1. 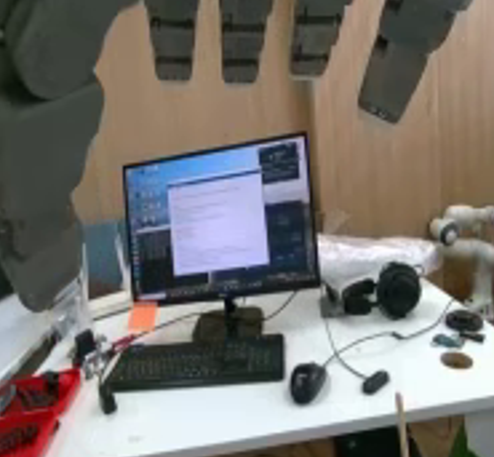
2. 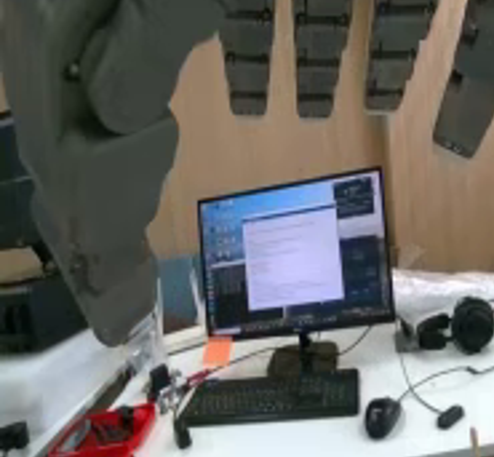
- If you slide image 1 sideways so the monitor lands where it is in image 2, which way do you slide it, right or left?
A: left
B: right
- B
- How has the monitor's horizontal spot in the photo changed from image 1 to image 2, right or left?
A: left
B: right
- B
